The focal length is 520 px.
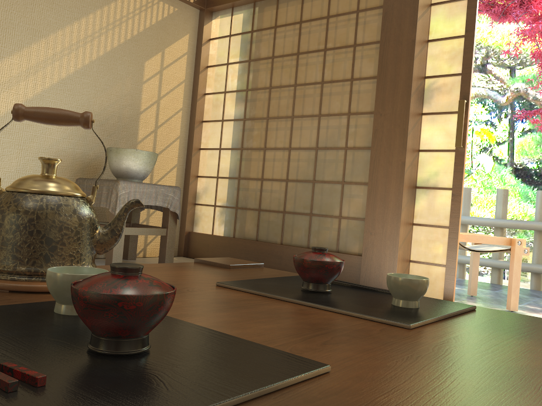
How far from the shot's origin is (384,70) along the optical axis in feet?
11.4

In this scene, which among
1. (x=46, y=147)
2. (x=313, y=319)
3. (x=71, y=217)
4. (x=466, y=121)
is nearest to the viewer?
(x=313, y=319)

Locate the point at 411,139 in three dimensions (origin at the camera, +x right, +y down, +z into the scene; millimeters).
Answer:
(918, -415, 3388)

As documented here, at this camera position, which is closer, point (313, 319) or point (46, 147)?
point (313, 319)

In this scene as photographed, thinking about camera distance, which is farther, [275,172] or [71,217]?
[275,172]

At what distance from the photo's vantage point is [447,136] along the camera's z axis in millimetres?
3387

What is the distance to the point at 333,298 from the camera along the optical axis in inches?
36.5

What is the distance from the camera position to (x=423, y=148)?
3489 mm

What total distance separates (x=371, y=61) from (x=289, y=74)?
2.39ft

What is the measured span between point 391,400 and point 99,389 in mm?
245

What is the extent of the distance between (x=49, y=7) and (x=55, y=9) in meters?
0.04

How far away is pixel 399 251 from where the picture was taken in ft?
11.0

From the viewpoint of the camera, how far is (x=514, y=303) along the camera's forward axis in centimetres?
379

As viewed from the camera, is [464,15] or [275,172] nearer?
[464,15]

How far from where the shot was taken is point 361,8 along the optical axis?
12.2 ft

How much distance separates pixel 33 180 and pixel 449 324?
2.29 feet

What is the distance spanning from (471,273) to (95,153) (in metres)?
3.25

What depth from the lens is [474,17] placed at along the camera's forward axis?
10.9ft

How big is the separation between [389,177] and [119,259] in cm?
186

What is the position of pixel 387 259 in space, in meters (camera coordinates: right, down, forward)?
(0.76, 0.37, 3.39)

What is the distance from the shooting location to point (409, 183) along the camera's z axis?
134 inches

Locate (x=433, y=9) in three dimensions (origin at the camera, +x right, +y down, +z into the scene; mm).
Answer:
(1106, -1313, 3502)

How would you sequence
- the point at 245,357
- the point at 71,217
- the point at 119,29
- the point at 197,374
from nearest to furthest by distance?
the point at 197,374 < the point at 245,357 < the point at 71,217 < the point at 119,29
